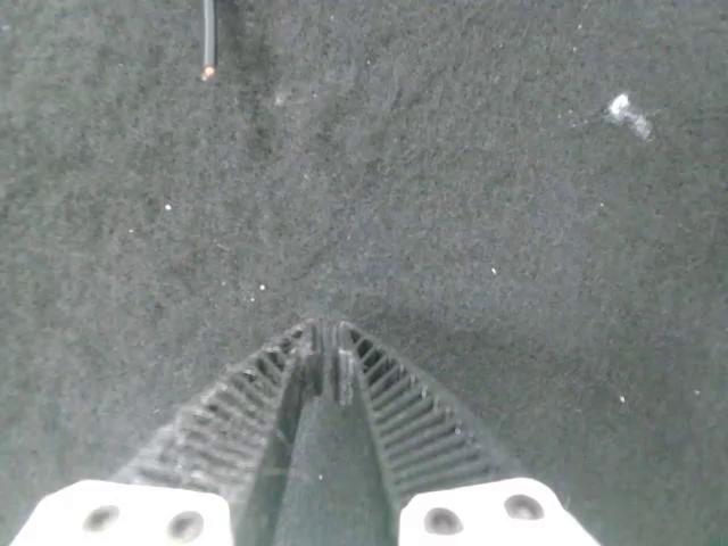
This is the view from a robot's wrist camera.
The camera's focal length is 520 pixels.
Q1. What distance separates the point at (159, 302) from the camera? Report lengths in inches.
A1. Approximately 5.5 in.

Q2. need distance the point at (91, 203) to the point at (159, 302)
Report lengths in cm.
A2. Approximately 3.4 cm.

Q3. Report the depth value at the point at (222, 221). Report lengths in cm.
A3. Approximately 14.1 cm.

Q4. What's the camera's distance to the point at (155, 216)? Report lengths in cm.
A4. Approximately 14.2 cm.

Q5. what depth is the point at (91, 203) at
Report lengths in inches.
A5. Approximately 5.7 in.

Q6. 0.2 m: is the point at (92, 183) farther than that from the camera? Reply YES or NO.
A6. NO.

